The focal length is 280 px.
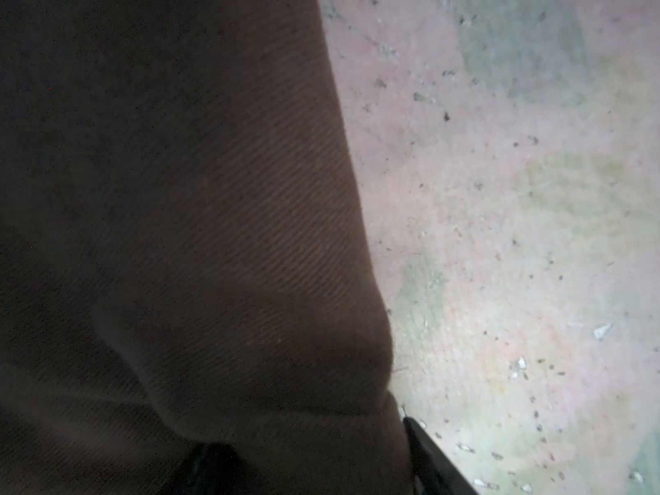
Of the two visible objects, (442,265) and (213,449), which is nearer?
(213,449)

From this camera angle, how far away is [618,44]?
95 mm

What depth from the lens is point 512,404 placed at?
10.6cm

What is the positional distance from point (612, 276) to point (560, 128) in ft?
0.171

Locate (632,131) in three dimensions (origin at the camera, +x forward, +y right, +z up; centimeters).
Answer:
(9.9, 9.6, 3.4)

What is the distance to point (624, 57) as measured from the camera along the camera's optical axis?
9.6 centimetres

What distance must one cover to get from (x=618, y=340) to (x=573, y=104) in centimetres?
8.0

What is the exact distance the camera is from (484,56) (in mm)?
92

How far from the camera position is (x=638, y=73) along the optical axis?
0.097 meters

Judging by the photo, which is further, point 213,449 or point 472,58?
point 472,58

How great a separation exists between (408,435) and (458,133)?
0.289 feet

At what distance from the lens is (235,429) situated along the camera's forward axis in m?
0.069

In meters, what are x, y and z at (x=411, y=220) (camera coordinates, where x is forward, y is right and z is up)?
(0.095, 0.027, 0.008)

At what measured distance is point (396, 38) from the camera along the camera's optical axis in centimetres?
8.9

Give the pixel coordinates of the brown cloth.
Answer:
(183,215)

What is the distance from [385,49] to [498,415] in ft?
0.415

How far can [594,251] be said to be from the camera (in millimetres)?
102
